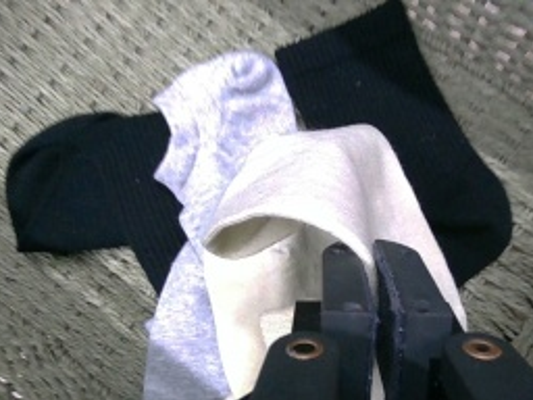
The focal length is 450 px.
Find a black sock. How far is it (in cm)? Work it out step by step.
Position in the image: (88, 203)
Edges: (12, 217), (173, 196)
Span in the image = √((173 - 12)² + (217 - 196)²) = 162 px
True span ≈ 8.5 cm
Distance from the camera = focal length · true span / span in the image = 450 · 8.5 / 162 = 23.6 cm
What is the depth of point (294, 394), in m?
0.063
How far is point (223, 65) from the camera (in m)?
0.230
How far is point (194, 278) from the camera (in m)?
0.205
